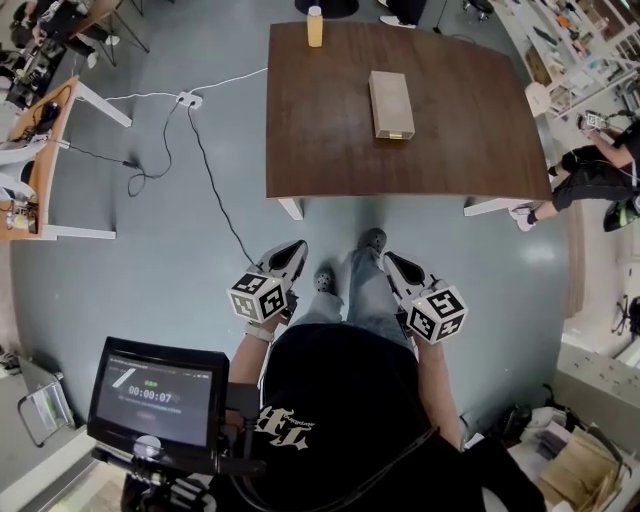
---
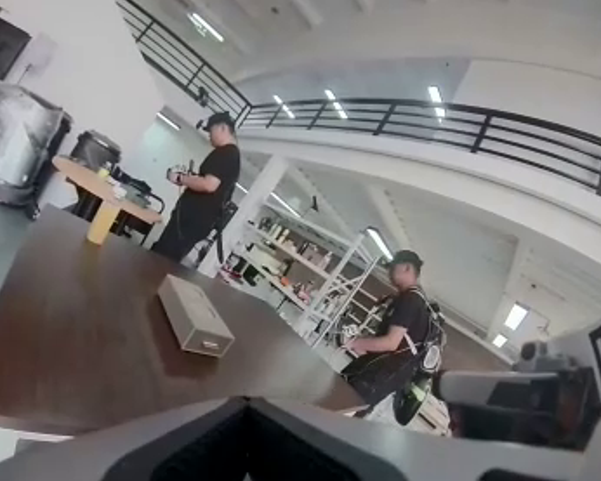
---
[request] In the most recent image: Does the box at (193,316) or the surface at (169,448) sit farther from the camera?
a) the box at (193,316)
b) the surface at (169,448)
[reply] a
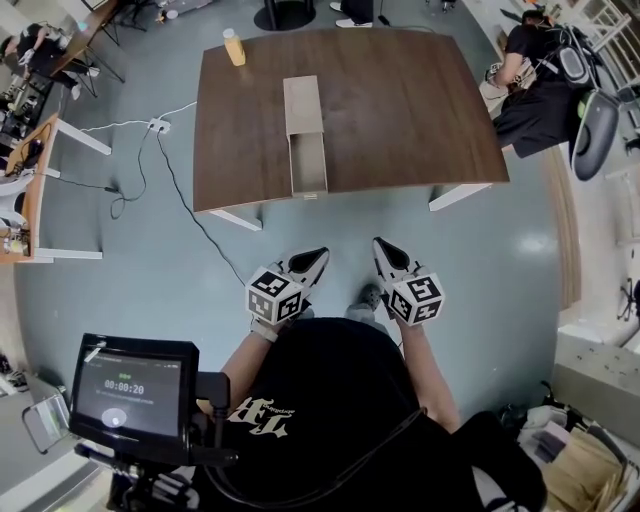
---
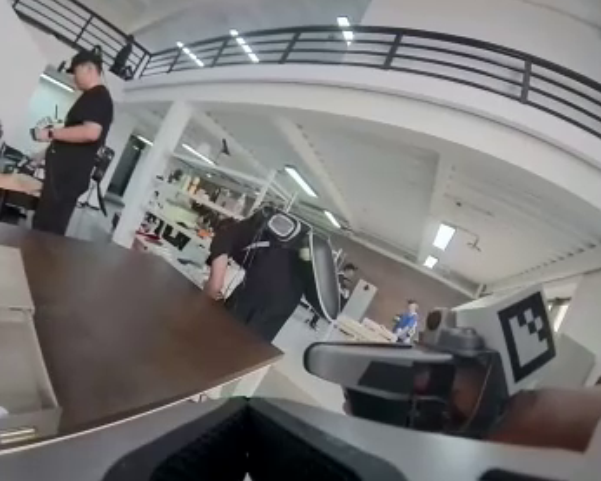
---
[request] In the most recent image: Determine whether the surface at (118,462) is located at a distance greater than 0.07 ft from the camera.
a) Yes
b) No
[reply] a
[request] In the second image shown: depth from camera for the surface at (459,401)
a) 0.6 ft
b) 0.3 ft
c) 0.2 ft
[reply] a
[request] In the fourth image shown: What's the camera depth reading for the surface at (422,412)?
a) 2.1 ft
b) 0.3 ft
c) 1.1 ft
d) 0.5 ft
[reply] d
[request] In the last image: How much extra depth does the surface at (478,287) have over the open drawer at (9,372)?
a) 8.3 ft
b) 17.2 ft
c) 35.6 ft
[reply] b
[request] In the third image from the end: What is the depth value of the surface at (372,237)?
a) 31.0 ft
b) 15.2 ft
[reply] b
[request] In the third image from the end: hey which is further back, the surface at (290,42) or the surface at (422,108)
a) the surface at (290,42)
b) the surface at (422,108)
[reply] a
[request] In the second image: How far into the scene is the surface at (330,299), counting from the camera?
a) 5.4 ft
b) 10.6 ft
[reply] b
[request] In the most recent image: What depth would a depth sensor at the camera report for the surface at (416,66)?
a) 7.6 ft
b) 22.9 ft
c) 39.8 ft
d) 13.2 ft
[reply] a
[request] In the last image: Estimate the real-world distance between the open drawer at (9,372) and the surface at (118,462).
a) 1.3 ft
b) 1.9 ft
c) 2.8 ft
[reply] a
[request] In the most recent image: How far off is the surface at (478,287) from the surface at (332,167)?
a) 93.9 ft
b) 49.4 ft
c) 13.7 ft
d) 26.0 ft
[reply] c
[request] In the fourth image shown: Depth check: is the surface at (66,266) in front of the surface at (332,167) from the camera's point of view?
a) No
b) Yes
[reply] b
